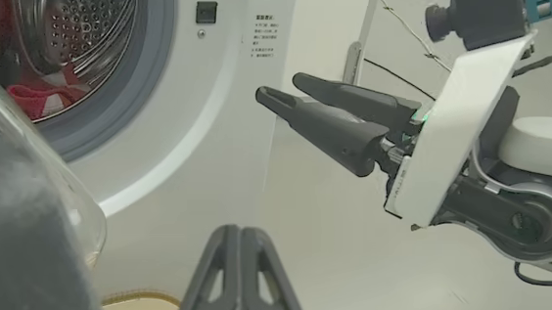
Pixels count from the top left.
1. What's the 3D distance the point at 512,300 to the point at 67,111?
about 31.8 in
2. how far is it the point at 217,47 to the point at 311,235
about 20.9 in
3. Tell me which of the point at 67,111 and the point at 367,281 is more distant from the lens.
the point at 367,281
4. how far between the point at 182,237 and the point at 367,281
about 15.7 in
